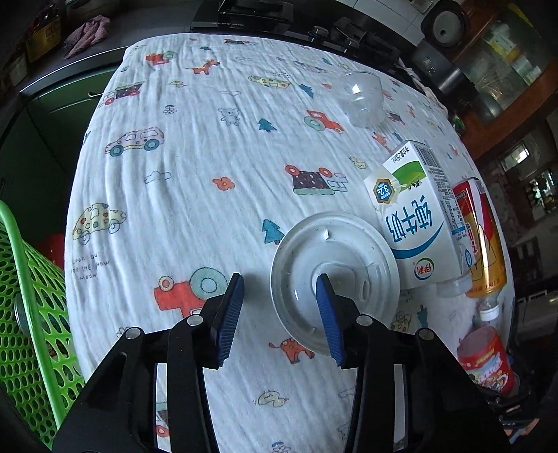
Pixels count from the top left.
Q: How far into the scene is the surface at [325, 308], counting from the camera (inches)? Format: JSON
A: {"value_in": 3.8}
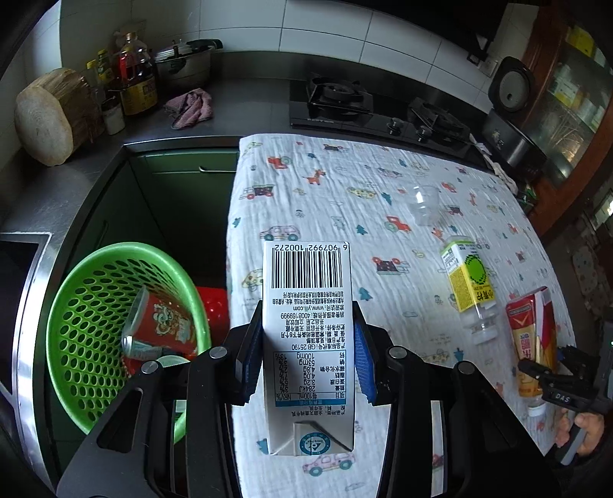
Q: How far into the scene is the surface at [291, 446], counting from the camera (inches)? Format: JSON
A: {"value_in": 2.9}
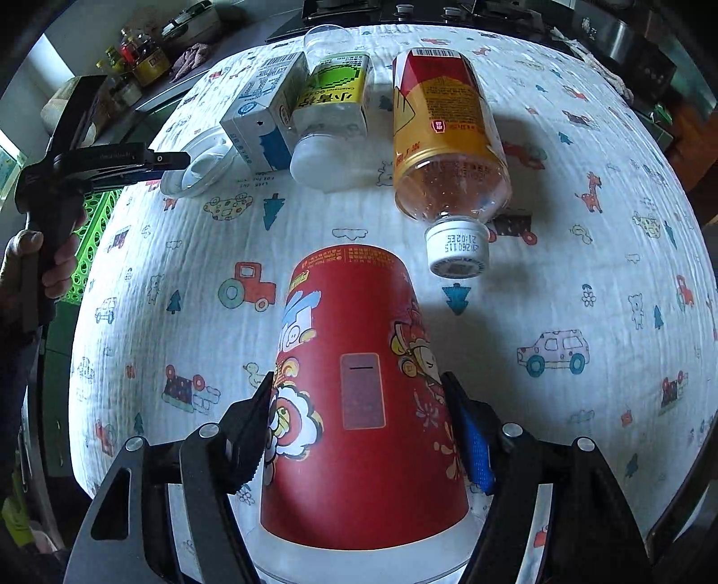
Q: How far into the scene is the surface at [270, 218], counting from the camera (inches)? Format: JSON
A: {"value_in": 7.3}
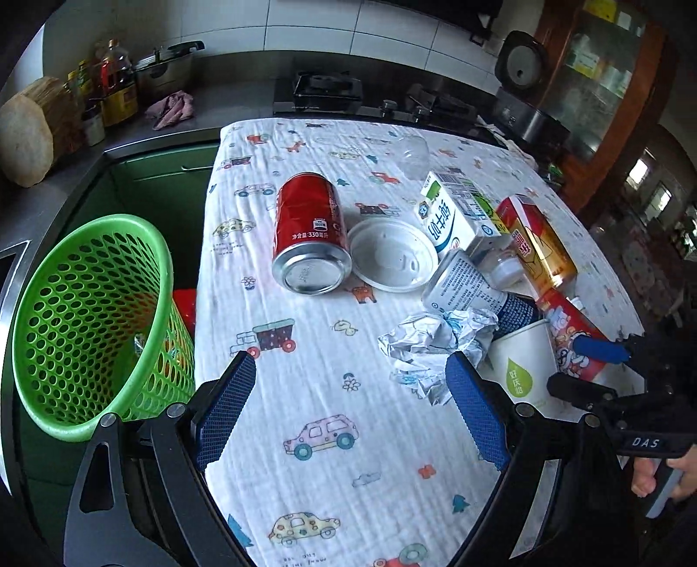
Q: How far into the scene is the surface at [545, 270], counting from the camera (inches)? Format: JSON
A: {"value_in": 10.4}
